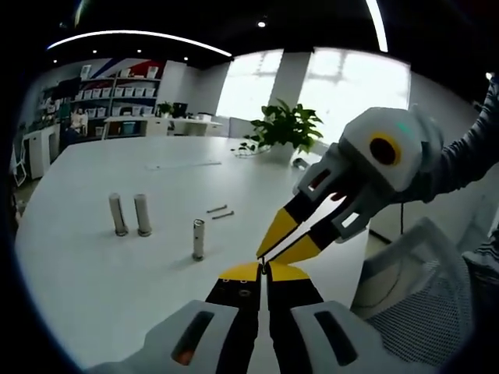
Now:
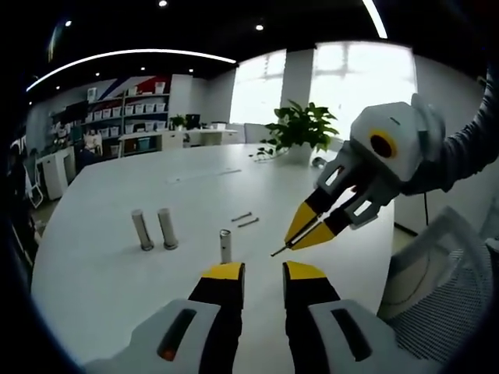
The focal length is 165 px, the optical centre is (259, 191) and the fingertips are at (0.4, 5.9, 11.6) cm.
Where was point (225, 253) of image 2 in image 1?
[197, 243]
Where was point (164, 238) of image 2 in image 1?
[138, 224]
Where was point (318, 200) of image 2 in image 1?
[299, 206]
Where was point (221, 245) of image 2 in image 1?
[194, 234]
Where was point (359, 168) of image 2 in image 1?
[347, 174]
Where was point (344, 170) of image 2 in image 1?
[330, 174]
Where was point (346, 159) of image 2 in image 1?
[333, 163]
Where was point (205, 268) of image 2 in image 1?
[178, 258]
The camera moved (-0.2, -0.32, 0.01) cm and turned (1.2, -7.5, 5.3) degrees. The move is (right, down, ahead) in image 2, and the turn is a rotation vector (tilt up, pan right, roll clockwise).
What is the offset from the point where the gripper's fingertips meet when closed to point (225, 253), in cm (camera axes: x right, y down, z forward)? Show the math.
In image 1: (197, 243)
Lens distortion: small
Without the rotation = (197, 243) rotated by (-1.2, 7.5, -5.3) degrees = (225, 249)
Disparity in y = 249 − 253 = -4 px, too small to triangulate
Depth ≈ 19.9 cm
Right of the camera ≈ -4.4 cm
Down from the camera ≈ 8.0 cm
From the fingertips = (right, down, depth) − fingertips = (-4.4, 8.0, 19.9) − (0.4, 5.9, 11.6) = (-4.8, 2.1, 8.3) cm
Between the fingers? no
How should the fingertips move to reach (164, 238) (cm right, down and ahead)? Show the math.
In image 1: (138, 224)
Lens distortion: too large to triangulate
Depth ≈ 21.9 cm
Right of the camera ≈ -14.9 cm
Down from the camera ≈ 7.3 cm
From the fingertips = (right, down, depth) − fingertips = (-14.9, 7.3, 21.9) − (0.4, 5.9, 11.6) = (-15.3, 1.4, 10.3) cm
Between the fingers? no
